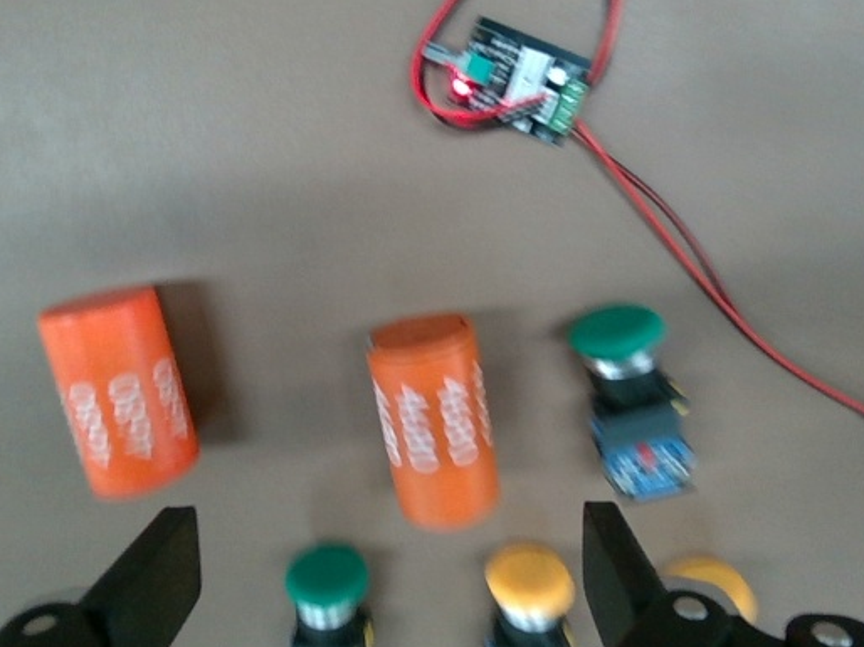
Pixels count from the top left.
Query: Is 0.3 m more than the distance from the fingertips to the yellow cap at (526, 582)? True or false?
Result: True
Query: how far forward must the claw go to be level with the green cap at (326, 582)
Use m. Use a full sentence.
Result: The remaining forward travel before the fingers are even with the green cap at (326, 582) is 0.129 m.
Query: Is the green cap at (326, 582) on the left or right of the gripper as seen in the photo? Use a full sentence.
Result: To reach the green cap at (326, 582), the hand has to go left.
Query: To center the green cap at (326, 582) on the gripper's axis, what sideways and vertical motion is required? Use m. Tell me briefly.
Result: Shift 0.040 m left and 0.093 m down.
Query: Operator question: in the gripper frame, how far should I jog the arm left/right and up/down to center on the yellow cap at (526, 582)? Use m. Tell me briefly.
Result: It's 0.052 m right and 0.091 m down.
